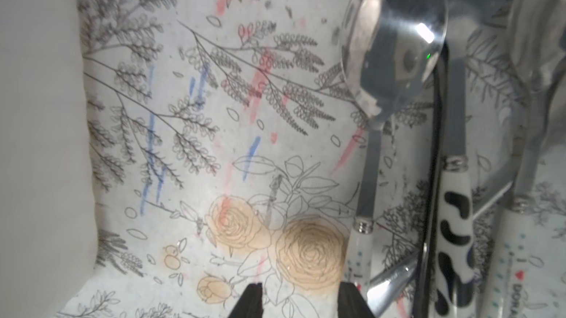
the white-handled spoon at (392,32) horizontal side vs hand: right
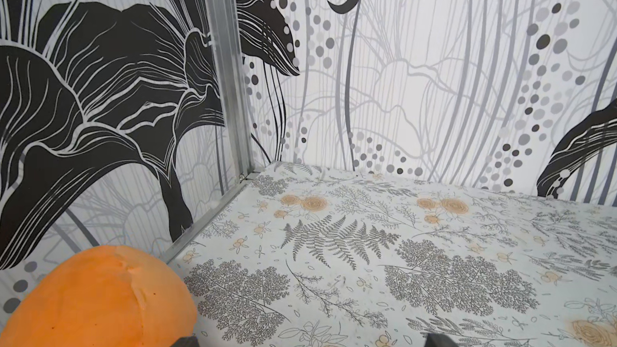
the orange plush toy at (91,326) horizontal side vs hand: left
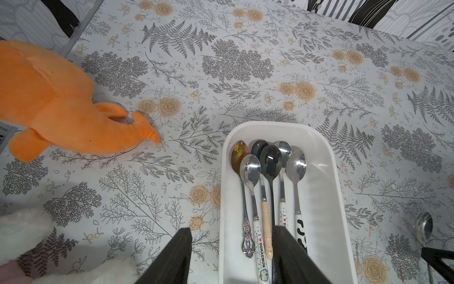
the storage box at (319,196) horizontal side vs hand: right
